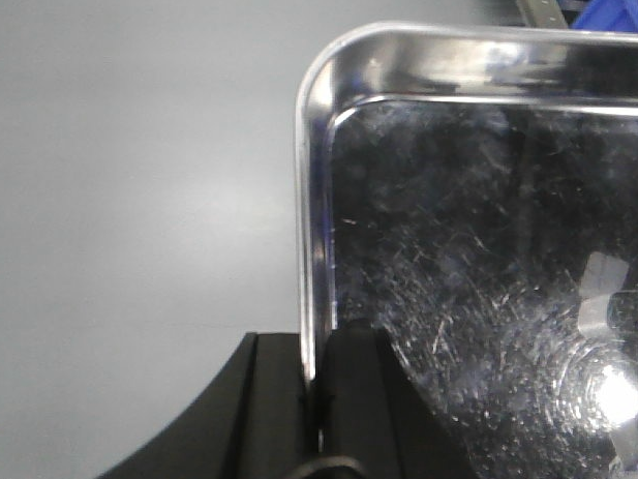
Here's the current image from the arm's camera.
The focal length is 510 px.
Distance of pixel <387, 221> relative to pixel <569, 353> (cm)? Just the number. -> 6.4
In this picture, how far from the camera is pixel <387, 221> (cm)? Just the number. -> 14.1
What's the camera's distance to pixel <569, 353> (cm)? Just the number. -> 14.9
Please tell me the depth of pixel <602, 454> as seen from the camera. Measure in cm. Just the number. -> 14.9
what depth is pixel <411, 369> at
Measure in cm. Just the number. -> 13.8
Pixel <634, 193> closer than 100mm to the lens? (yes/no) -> No.
